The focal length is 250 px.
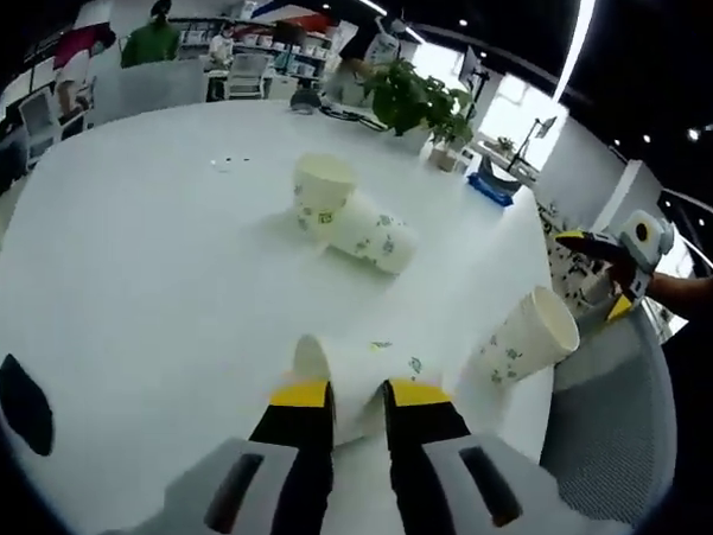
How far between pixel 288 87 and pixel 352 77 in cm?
178.3

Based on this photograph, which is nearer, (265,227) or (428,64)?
(265,227)

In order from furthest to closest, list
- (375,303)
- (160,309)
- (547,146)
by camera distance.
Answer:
(547,146) > (375,303) > (160,309)

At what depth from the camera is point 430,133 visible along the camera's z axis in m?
0.74

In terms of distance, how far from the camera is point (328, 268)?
264 mm

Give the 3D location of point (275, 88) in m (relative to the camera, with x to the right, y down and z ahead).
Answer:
(-0.966, -2.136, 2.318)

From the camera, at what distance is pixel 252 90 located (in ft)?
7.03

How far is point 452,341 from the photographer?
0.24m

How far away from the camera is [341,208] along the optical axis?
0.25 meters

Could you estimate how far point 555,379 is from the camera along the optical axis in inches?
10.43

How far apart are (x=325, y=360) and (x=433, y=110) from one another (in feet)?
2.50

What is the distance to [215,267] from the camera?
0.21 metres

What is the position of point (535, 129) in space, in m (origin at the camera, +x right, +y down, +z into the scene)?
(2.214, -1.680, 2.139)

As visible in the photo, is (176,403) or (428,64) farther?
(428,64)

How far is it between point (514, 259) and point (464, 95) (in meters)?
0.57

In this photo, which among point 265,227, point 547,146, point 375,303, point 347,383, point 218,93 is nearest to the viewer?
point 347,383

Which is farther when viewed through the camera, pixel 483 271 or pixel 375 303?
pixel 483 271

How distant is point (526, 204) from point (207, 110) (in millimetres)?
1376

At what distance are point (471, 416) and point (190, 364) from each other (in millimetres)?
242

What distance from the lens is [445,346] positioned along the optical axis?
9.31 inches

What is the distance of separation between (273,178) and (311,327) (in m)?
0.27

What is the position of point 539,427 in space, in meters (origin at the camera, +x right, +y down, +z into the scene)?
(0.210, 0.186, 0.185)

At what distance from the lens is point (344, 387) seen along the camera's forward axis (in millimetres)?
106
